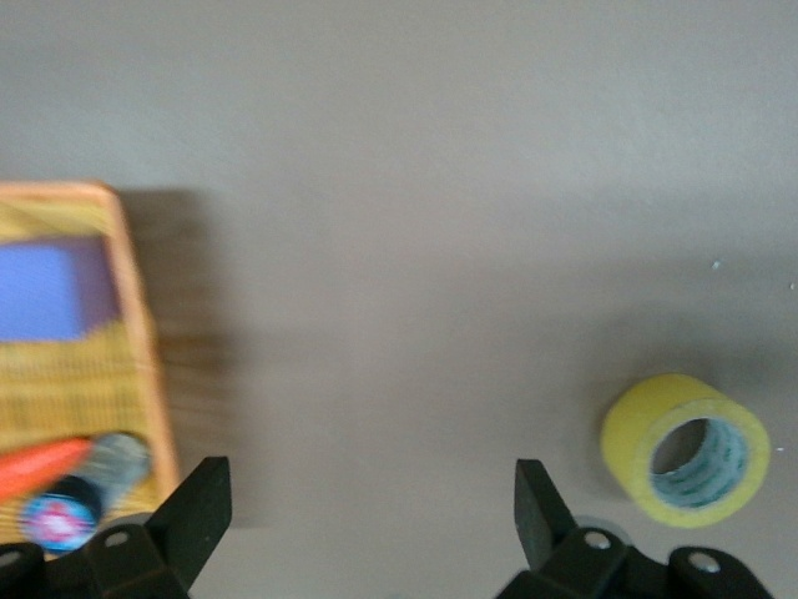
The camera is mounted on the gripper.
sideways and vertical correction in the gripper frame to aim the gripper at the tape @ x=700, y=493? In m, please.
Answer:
Right: 0.241 m and down: 0.103 m
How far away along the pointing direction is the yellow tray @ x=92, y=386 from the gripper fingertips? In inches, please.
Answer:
8.3 in
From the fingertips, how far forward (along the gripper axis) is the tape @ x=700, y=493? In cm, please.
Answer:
20.1 cm
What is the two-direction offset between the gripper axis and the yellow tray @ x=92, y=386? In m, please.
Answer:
Left: 0.233 m and down: 0.020 m
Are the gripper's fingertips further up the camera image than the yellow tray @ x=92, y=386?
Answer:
No
